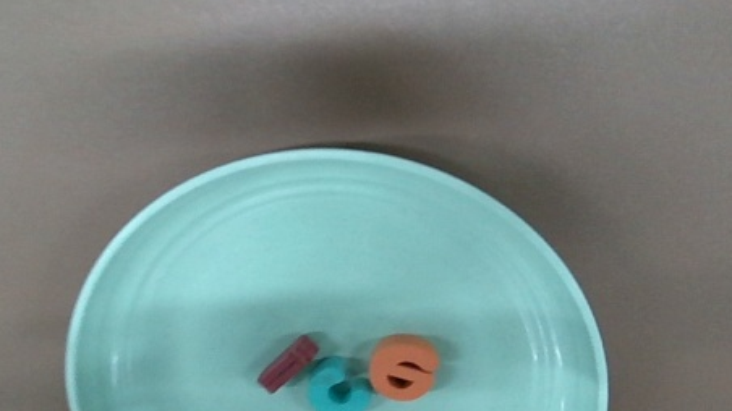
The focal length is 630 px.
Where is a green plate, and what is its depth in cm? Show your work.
Pixel: (180, 292)
Edges: (65, 379), (608, 379)
Apparent size = 608 − 65 = 543 px
Real size ≈ 19.2 cm
Distance from the camera = focal length × real size ÷ apparent size = 630 × 19.2 ÷ 543 = 22.3 cm
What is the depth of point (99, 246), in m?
0.237
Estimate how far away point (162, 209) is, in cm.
20.3
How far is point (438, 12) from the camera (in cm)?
19.9
